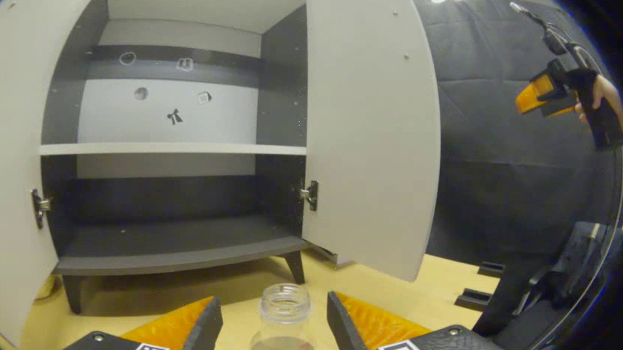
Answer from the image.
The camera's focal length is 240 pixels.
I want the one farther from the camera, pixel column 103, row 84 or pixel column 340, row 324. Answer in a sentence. Seen from the camera, of pixel column 103, row 84 and pixel column 340, row 324 the further one is pixel column 103, row 84.
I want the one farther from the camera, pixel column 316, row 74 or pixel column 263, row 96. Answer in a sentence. Seen from the camera, of pixel column 316, row 74 and pixel column 263, row 96 the further one is pixel column 263, row 96.
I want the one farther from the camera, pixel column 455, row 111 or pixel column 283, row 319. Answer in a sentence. Seen from the camera, of pixel column 455, row 111 and pixel column 283, row 319 the further one is pixel column 455, row 111.
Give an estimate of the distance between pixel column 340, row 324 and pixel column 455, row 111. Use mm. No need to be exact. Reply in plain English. Straight-line distance, pixel column 340, row 324 to pixel column 455, row 111: 1167 mm.
